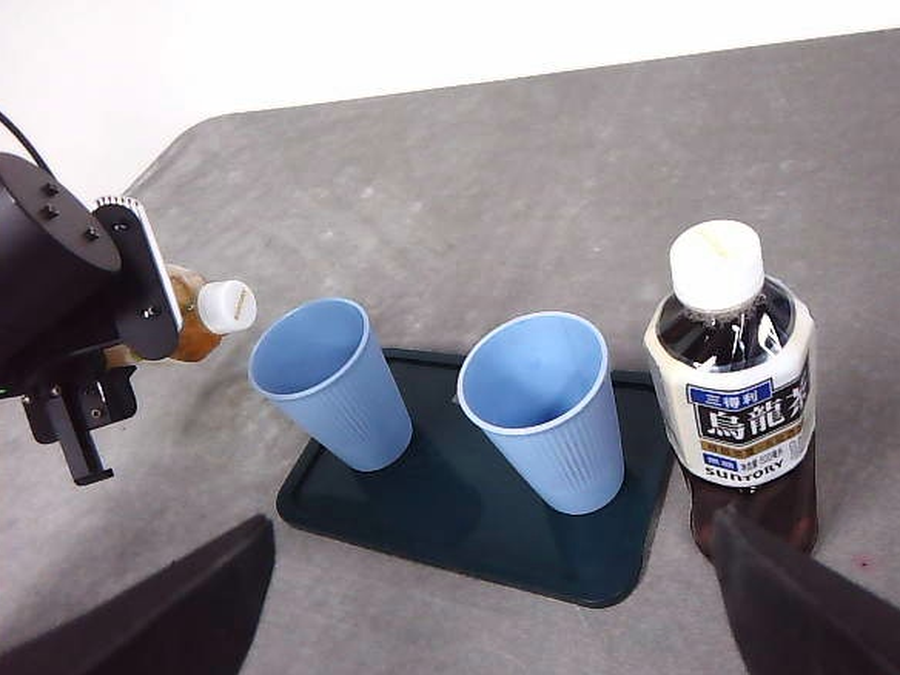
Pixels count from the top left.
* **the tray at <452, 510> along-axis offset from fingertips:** 28.1 centimeters
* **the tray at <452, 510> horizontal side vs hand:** left
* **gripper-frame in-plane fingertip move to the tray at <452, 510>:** left: 2.7 centimeters / down: 17.7 centimeters
